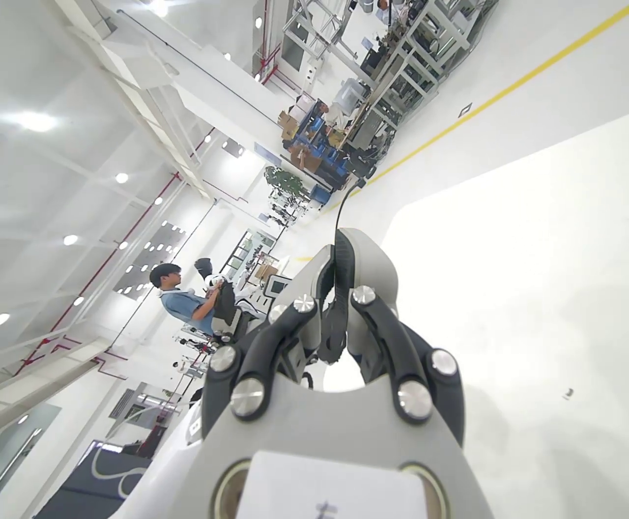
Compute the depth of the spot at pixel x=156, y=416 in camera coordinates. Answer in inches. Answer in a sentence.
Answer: The camera sees the spot at pixel x=156, y=416 at a depth of 192.4 inches.
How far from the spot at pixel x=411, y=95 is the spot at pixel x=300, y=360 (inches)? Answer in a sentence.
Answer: The straight-line distance between the spot at pixel x=300, y=360 and the spot at pixel x=411, y=95 is 181.4 inches.
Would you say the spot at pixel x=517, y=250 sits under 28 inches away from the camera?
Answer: yes
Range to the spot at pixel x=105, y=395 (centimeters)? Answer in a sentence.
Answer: The z-distance from the camera to the spot at pixel x=105, y=395 is 511.2 centimeters.
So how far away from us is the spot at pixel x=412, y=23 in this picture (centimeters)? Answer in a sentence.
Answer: From the viewpoint of this photo, the spot at pixel x=412, y=23 is 298.0 centimeters away.
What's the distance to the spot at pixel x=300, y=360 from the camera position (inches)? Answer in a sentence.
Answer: The distance between the lens and the spot at pixel x=300, y=360 is 3.3 inches.
